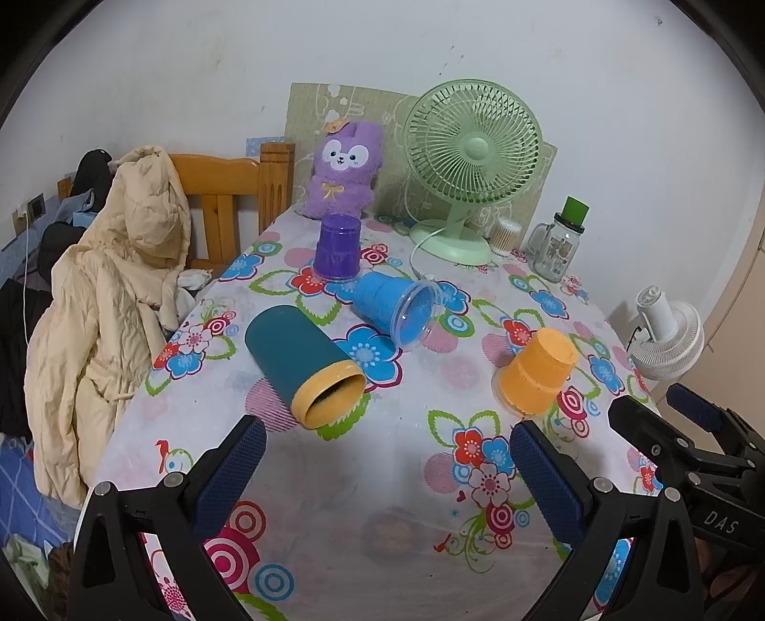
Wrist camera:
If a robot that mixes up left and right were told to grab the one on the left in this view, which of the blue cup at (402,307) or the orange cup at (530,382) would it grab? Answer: the orange cup
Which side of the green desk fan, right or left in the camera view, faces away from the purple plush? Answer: right
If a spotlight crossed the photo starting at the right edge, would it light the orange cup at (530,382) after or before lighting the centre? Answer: before
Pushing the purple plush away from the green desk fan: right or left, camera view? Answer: left
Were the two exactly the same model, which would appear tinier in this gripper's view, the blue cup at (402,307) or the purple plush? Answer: the purple plush
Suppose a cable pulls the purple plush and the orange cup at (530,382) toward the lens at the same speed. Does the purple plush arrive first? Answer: no
